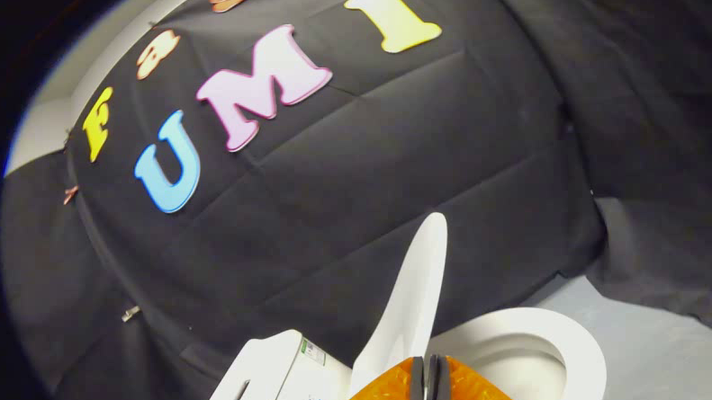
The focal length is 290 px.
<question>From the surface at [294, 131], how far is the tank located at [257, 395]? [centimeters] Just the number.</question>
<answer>65.4</answer>
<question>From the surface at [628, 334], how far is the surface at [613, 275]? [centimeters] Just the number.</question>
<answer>30.1</answer>
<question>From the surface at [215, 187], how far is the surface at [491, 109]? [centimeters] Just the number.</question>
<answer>78.0</answer>
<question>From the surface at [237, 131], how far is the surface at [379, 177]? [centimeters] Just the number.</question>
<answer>43.0</answer>
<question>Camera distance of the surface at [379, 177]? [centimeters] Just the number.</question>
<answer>71.1</answer>
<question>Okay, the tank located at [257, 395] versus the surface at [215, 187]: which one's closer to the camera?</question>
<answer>tank located at [257, 395]</answer>
